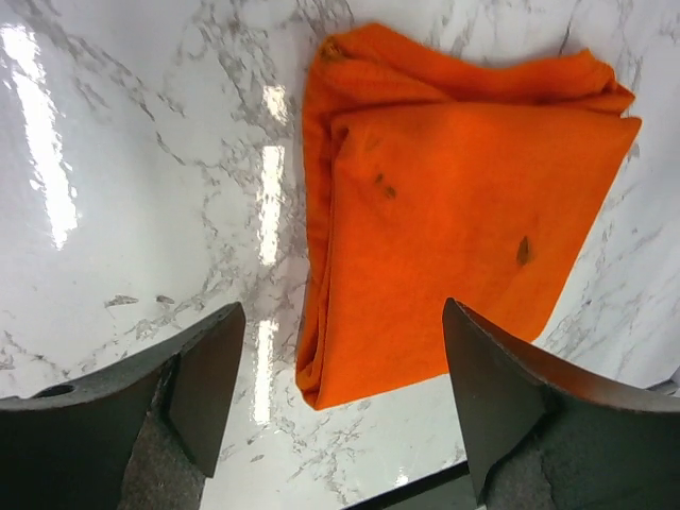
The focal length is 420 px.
(1) Does the camera see pixel [473, 170] from a shorter distance than pixel [386, 80]? (Y/N)
Solution: N.
(2) i need the depth for pixel [587, 265]
Measure in cm. Round it.
Solution: 37 cm.
(3) How far does pixel [459, 198] lie from the point of view of this shot? Measure in cm. Round it.
Solution: 22 cm.
(4) I want to know how far pixel [386, 80] is from pixel [587, 265]. Measure in cm. Round it.
Solution: 29 cm.
